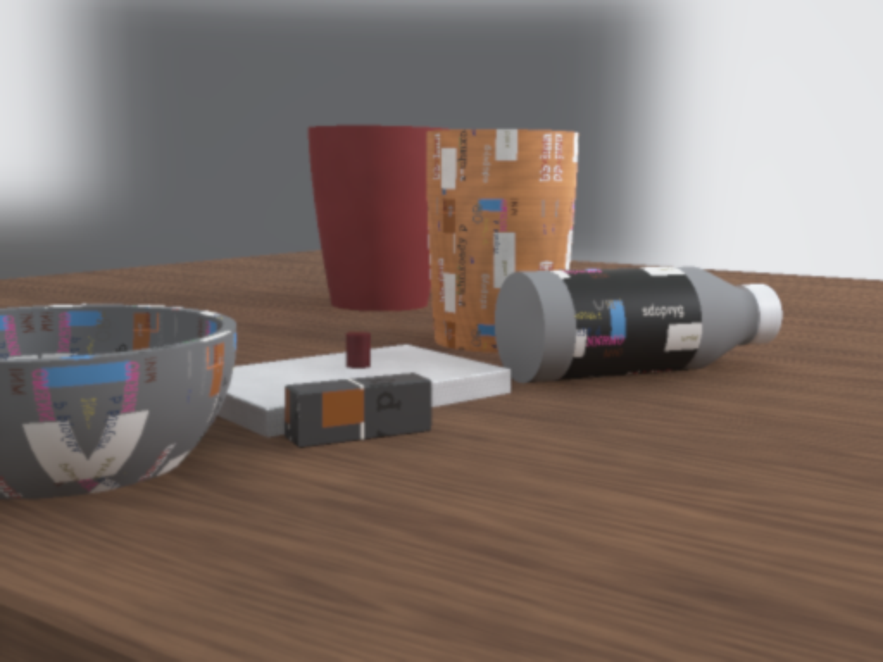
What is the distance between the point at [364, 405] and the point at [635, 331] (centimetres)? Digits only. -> 14.6
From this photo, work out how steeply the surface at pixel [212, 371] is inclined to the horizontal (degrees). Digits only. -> 83
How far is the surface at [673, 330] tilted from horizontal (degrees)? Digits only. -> 88
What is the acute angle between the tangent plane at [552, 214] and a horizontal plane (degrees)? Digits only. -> 88
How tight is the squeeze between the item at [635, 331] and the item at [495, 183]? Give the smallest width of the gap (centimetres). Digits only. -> 3.7
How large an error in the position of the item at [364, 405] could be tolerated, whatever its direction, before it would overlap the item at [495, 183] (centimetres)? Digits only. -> 14.8
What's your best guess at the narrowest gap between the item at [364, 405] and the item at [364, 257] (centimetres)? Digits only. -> 28.8
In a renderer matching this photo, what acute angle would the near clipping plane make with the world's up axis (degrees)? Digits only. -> 9
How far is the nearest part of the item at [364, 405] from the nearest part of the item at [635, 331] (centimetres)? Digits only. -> 7.4
